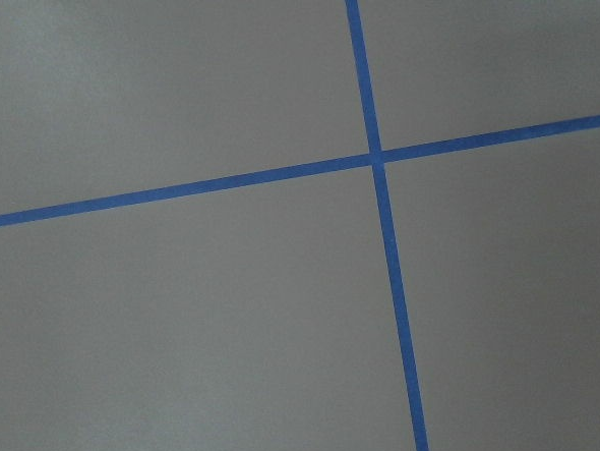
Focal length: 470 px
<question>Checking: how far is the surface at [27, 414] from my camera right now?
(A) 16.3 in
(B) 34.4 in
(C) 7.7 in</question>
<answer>A</answer>
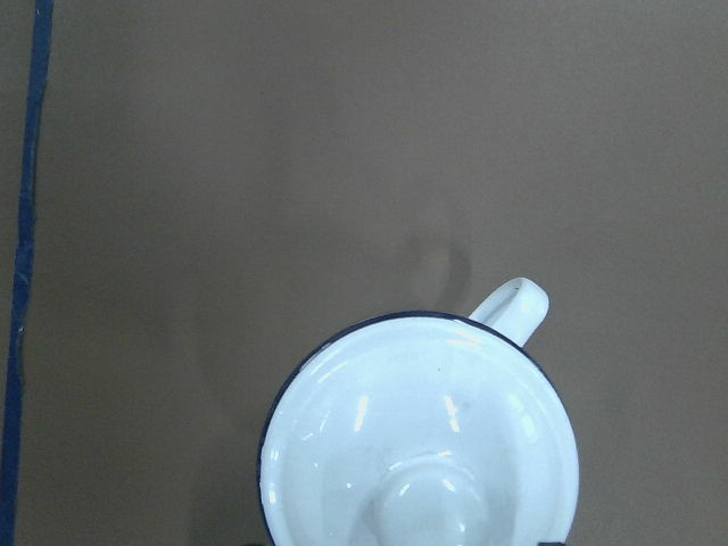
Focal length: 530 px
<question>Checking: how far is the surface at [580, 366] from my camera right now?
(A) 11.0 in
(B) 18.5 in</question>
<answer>A</answer>
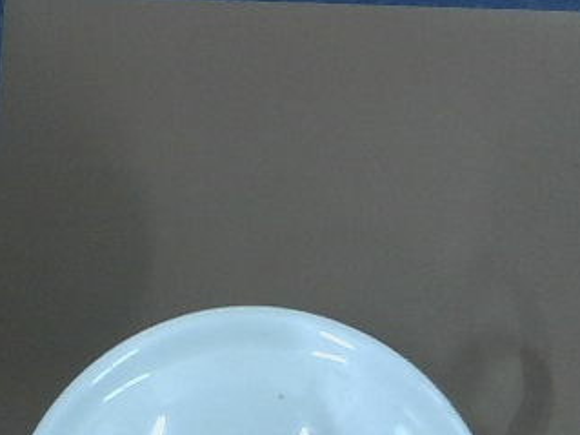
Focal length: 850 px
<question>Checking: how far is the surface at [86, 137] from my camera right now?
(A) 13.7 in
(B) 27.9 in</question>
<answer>A</answer>
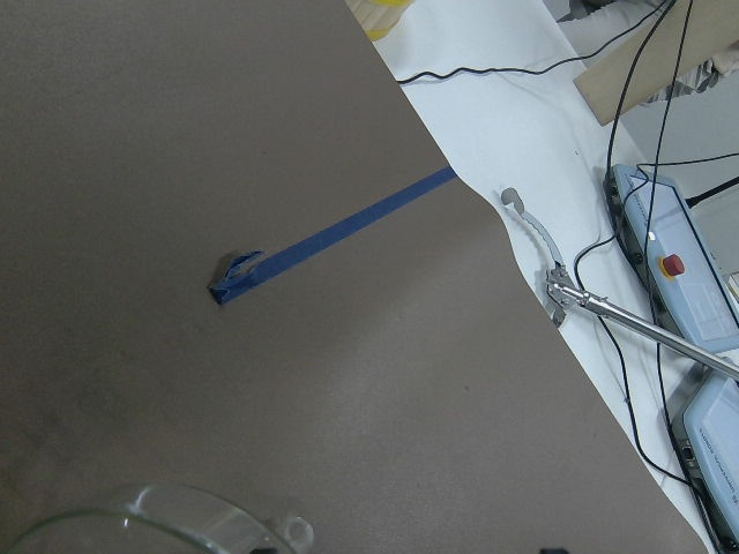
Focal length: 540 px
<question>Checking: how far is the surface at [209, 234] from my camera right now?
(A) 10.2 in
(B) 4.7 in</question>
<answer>A</answer>
